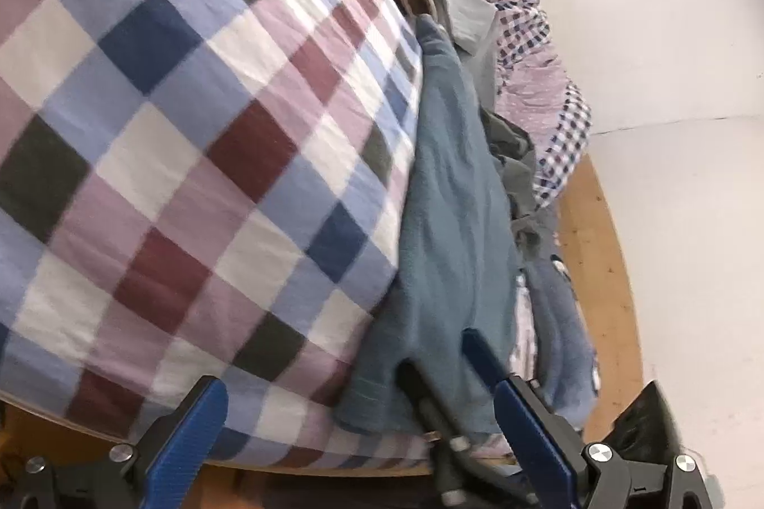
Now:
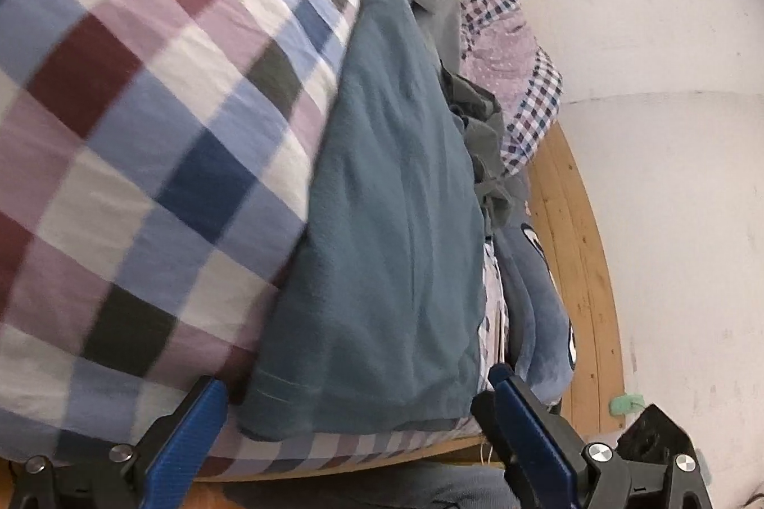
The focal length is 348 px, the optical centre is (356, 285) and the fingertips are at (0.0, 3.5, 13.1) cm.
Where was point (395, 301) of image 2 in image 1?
[451, 328]
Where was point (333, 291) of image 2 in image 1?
[414, 320]
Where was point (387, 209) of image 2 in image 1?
[449, 256]
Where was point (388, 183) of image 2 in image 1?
[451, 235]
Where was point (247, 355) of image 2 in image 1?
[347, 367]
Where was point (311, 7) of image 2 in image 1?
[393, 83]
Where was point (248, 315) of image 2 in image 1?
[350, 336]
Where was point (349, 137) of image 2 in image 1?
[425, 200]
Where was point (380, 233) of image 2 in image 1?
[443, 275]
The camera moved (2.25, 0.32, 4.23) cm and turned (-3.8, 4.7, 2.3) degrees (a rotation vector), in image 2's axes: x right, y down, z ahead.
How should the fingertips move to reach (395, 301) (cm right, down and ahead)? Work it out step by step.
Same point in image 1: (451, 328)
Lens distortion: too large to triangulate
Estimated depth ≈ 16.0 cm
Right of the camera = (x - centre x) · depth / focal length = (395 - 356) · 16.0 / 348 = 1.8 cm
Down from the camera = (y - centre y) · depth / focal length = (301 - 285) · 16.0 / 348 = 0.7 cm
From the fingertips = (right, down, depth) - fingertips = (1.8, 0.7, 16.0) - (0.0, 3.5, 13.1) = (1.8, -2.8, 2.9) cm
Between the fingers? no
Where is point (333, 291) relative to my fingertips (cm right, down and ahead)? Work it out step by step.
Same point in image 1: (414, 320)
Lens distortion: small
With the camera's turn undone = (414, 320) rotated by (3.8, -4.7, -2.3) degrees = (386, 295)
Parallax in x = 386 - 333 = 53 px
Pixels from centre = 386 - 356 = 30 px
Depth = (focal length · move right - pixels from centre · move ahead) / parallax = (348 · 2.25 - 30 · 4.23) / 53 = (783 - 126.9) / 53 = 656.1 / 53 = 12.4 cm
Right of the camera = (x - centre x) · depth / focal length = (333 - 356) · 12.4 / 348 = -0.8 cm
Down from the camera = (y - centre y) · depth / focal length = (291 - 285) · 12.4 / 348 = 0.2 cm
From the fingertips = (right, down, depth) - fingertips = (-0.8, 0.2, 12.4) - (0.0, 3.5, 13.1) = (-0.8, -3.3, -0.7) cm
Between the fingers? no
